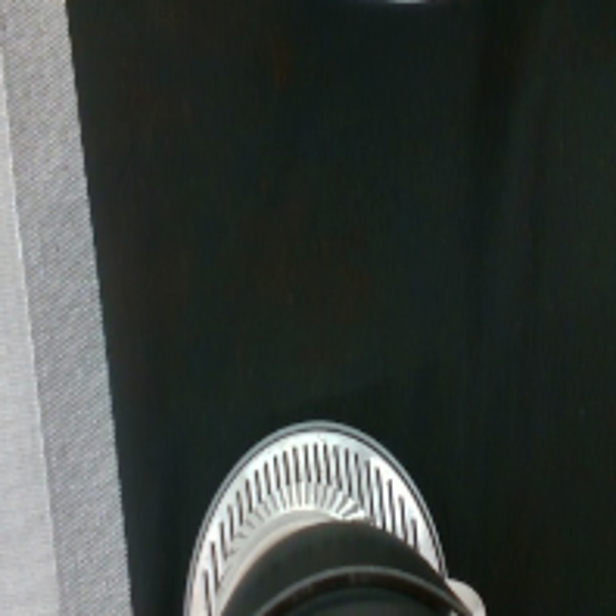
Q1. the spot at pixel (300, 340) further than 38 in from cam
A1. No.

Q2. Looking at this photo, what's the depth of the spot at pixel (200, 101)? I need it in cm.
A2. Roughly 46.5 cm.

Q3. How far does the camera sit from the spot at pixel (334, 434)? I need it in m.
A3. The camera is 0.437 m from the spot at pixel (334, 434).

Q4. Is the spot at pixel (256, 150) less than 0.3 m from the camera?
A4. No.

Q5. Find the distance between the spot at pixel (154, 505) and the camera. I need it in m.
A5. Roughly 0.454 m.

